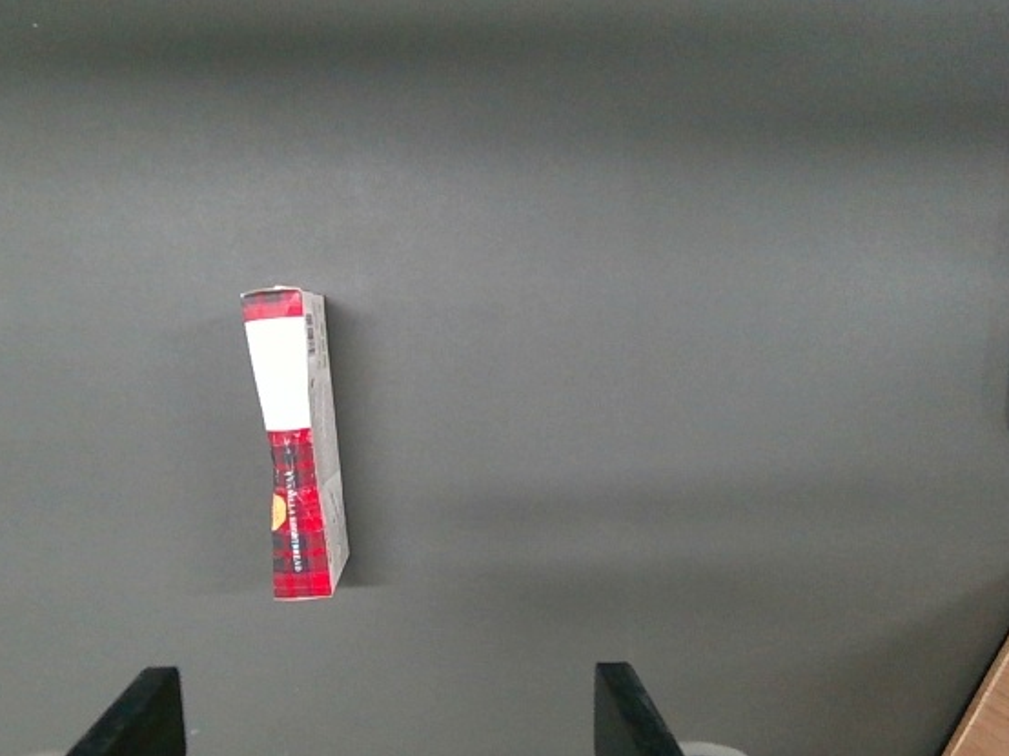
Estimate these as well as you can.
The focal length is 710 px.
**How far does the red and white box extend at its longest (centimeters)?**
20.9

